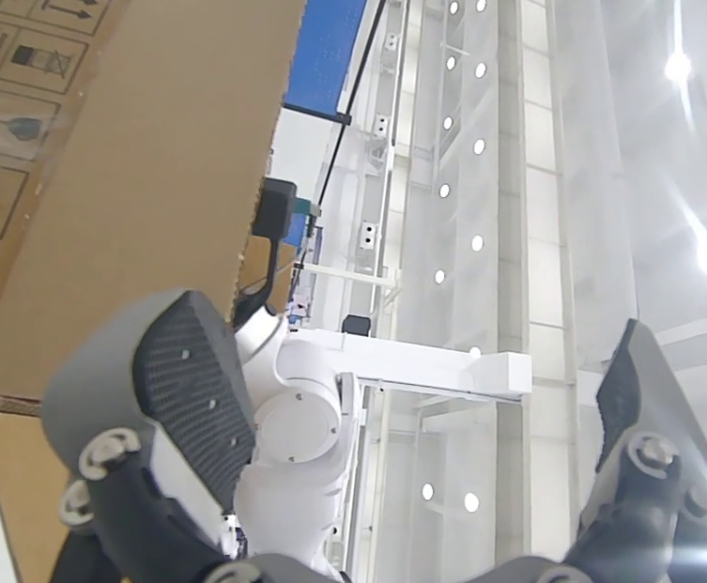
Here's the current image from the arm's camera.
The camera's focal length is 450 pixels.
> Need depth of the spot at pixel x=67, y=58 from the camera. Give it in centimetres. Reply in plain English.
It's 22.4 centimeters away.
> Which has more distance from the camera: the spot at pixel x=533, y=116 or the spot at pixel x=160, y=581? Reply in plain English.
The spot at pixel x=533, y=116 sits farther back.
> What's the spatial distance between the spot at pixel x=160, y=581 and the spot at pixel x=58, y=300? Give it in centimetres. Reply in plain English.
It's about 13.4 centimeters.
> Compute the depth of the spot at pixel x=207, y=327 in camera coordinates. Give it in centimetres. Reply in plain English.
Estimated at 11.1 centimeters.
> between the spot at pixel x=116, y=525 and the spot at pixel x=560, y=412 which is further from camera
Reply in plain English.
The spot at pixel x=560, y=412 is farther.
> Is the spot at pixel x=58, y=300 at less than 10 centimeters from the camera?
no
